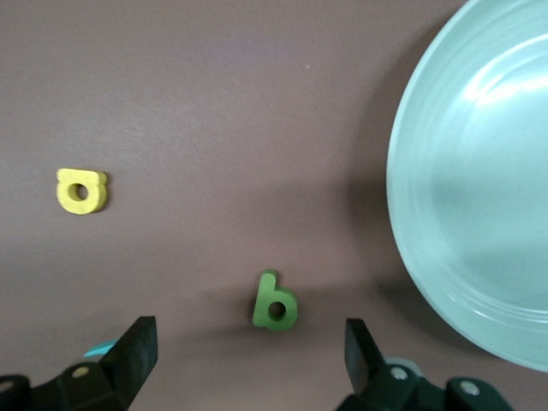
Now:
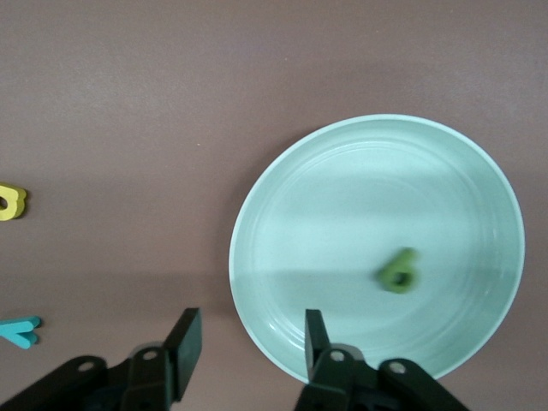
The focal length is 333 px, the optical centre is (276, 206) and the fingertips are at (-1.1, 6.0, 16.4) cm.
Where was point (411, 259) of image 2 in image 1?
out of view
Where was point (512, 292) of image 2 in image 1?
out of view
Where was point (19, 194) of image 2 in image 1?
[99, 177]
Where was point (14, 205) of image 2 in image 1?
[95, 191]
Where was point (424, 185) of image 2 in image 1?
out of view
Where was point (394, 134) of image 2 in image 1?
out of view
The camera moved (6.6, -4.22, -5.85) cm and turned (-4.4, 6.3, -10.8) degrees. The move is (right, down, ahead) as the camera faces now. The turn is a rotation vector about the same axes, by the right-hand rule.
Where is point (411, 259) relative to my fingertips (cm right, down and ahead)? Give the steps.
In image 1: out of view, so can't triangulate
Depth ~ 24.1 cm
Right of the camera = (x - centre x) * depth / focal length = (411 - 276) * 24.1 / 333 = 9.8 cm
Down from the camera = (y - centre y) * depth / focal length = (259 - 206) * 24.1 / 333 = 3.8 cm
From the fingertips = (right, down, depth) - fingertips = (9.8, 3.8, 24.1) - (-1.1, 6.0, 16.4) = (10.9, -2.2, 7.7) cm
Would closing now pinch that exact spot? no
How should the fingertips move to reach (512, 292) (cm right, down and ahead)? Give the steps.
In image 1: out of view, so can't triangulate
Depth ~ 22.5 cm
Right of the camera ~ 16.2 cm
Down from the camera ~ 5.9 cm
From the fingertips = (right, down, depth) - fingertips = (16.2, 5.9, 22.5) - (-1.1, 6.0, 16.4) = (17.3, -0.1, 6.1) cm
Would closing now pinch that exact spot? no
